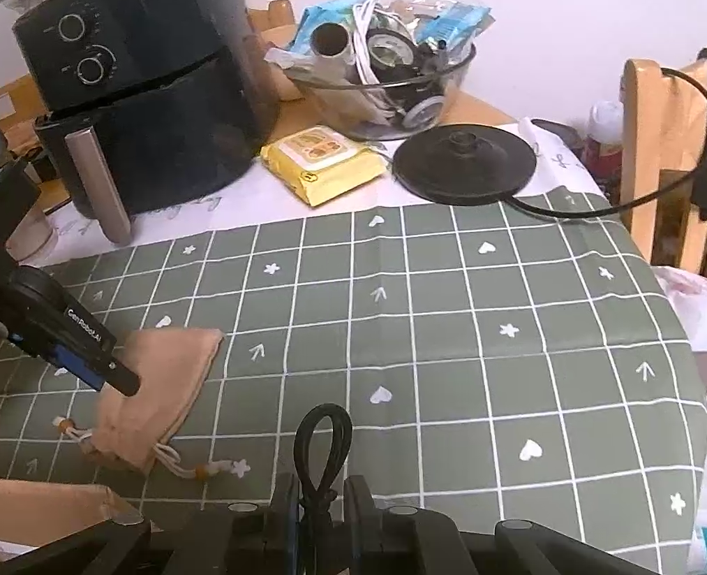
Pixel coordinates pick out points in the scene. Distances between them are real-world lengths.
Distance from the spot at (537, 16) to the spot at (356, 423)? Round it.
About 29 in, straight-line.
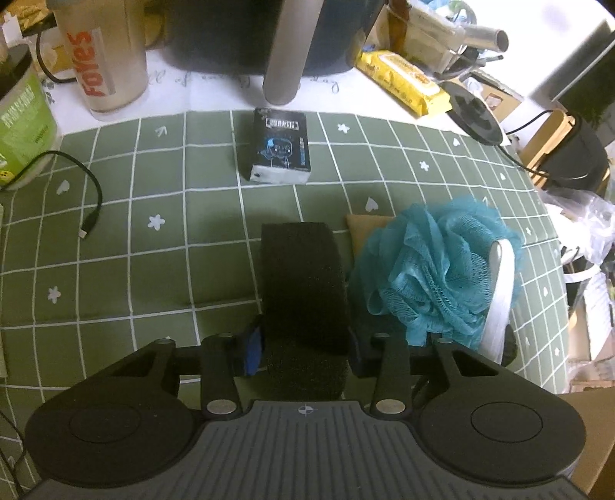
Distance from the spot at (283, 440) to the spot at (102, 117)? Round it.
About 13 in, straight-line.
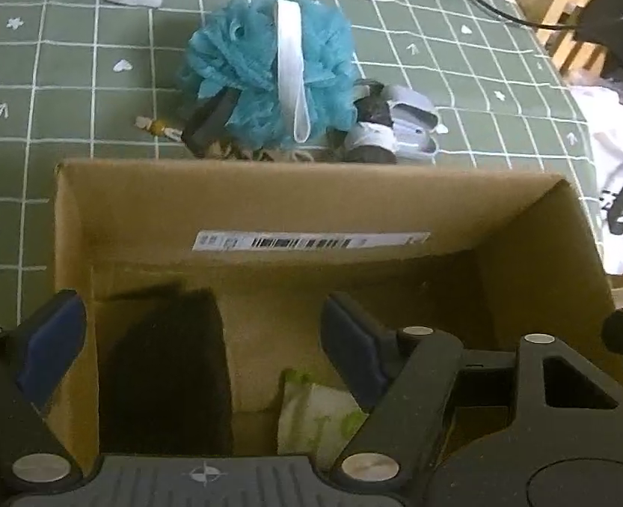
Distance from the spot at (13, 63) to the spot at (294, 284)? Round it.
About 11 in, straight-line.
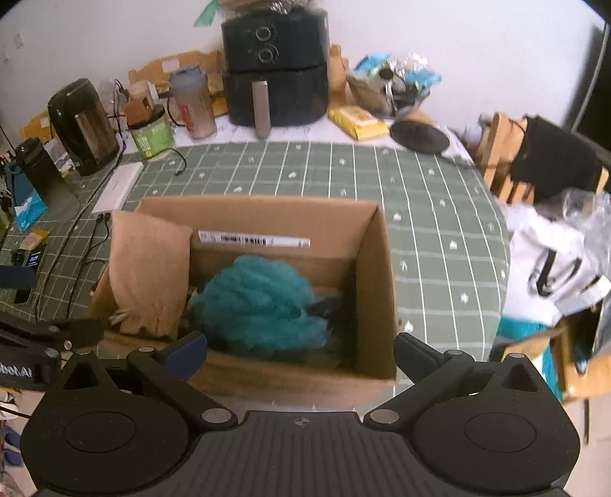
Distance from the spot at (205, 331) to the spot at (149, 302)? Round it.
About 2 in, straight-line.
